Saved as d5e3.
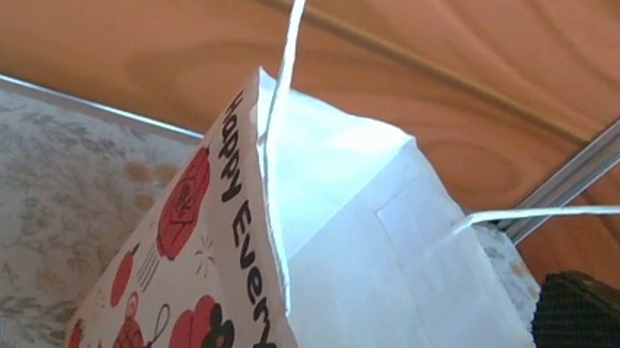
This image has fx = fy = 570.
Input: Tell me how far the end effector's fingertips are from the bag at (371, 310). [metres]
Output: 0.251
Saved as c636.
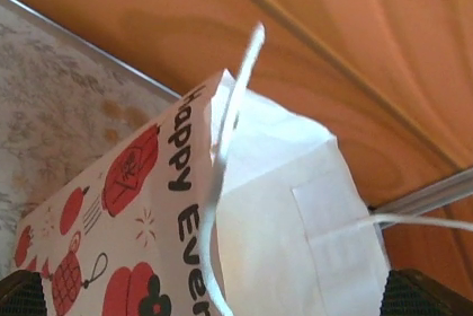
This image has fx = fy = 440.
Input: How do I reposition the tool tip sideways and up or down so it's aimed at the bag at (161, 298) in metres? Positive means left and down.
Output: (0.024, 0.086)
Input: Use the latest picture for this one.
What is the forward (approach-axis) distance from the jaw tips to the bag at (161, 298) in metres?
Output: 0.079
